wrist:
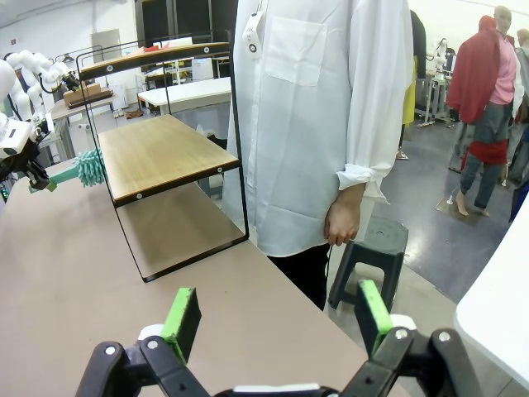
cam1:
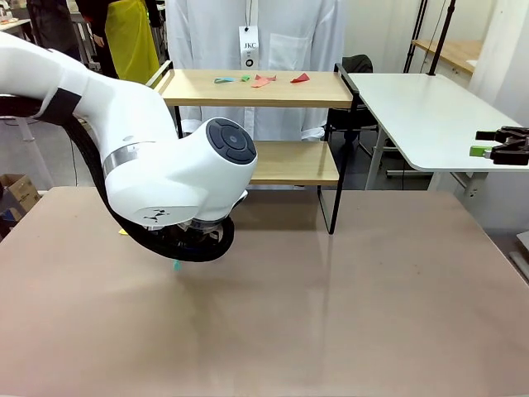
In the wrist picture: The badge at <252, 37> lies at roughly 22.0 inches from the camera.
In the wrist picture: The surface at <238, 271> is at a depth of 19.4 inches.
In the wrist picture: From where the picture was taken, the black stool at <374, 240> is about 47.9 inches away.
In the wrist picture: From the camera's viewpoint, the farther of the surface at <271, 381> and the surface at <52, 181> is the surface at <52, 181>.
